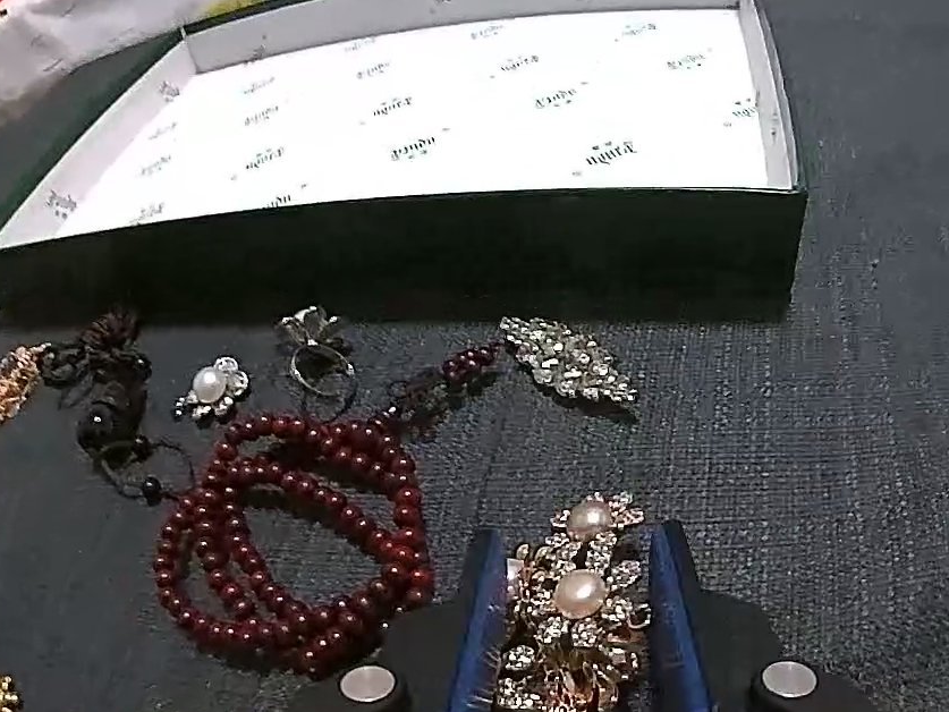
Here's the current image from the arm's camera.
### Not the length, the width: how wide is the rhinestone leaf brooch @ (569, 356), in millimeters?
Maybe 17 millimeters.

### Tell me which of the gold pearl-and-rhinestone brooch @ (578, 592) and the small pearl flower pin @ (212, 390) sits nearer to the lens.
Looks like the gold pearl-and-rhinestone brooch.

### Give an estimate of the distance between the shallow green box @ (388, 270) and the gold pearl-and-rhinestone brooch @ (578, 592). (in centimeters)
Estimated: 11.0 centimeters.

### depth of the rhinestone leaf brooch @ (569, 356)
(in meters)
Roughly 0.169 meters.

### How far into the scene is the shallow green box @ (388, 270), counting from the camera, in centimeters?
19.0 centimeters or so.

